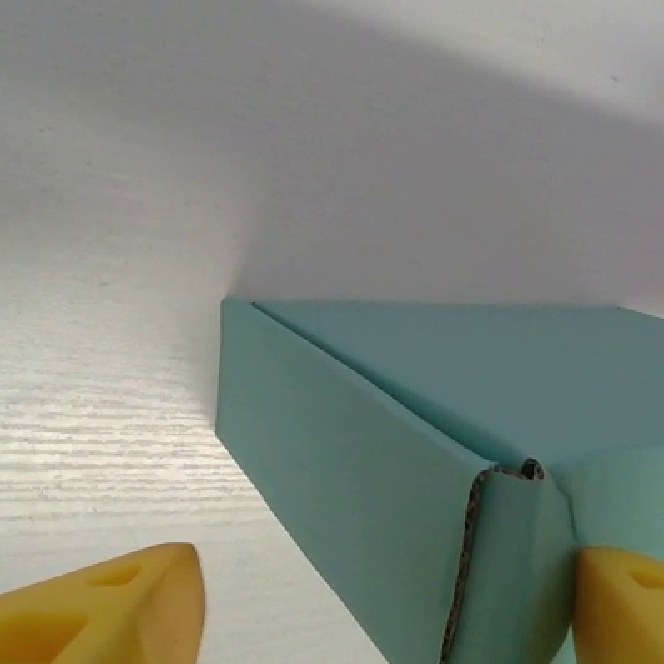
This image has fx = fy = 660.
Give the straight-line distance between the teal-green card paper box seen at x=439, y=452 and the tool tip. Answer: 21 millimetres
